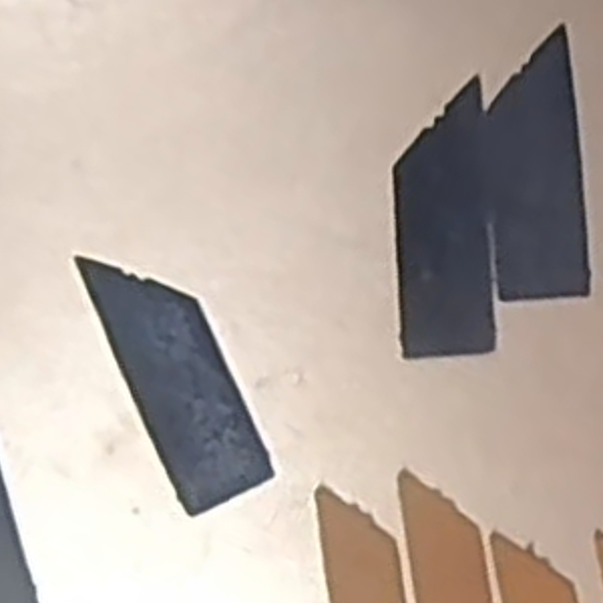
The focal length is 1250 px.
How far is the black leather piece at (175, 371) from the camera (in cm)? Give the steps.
Endpoints: (98, 261), (211, 509)
Real size ≈ 6.5 cm
Size in the image = √((211 - 98)² + (509 - 261)²) = 273 px
Depth = focal length × real size / size in the image = 1250 × 6.5 / 273 = 29.8 cm
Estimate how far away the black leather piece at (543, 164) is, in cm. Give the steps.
Endpoints: (557, 28), (578, 298)
Real size ≈ 6.6 cm
Size in the image = √((578 - 557)² + (298 - 28)²) = 271 px
Depth = focal length × real size / size in the image = 1250 × 6.6 / 271 = 30.4 cm
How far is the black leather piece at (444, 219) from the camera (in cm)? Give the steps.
Endpoints: (467, 82), (482, 355)
Real size ≈ 6.6 cm
Size in the image = √((482 - 467)² + (355 - 82)²) = 273 px
Depth = focal length × real size / size in the image = 1250 × 6.6 / 273 = 30.2 cm
